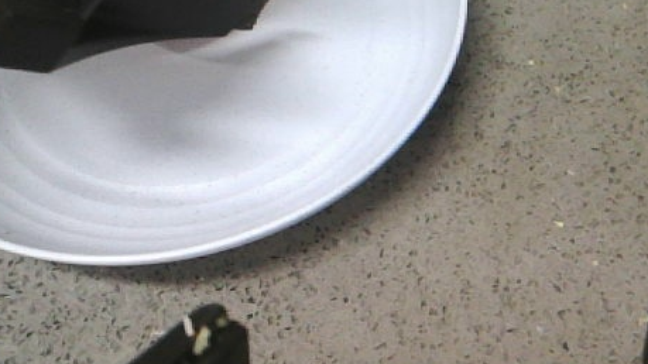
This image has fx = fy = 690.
Question: If a grasp were aimed at the exact centre of this view, on which side of the gripper would the plate at (156, 153) be, left or right?
[A] left
[B] right
Answer: A

Question: Looking at a transparency of this image from the side where it reads correctly, is the plate at (156, 153) to the left or right?
[A] left
[B] right
Answer: A

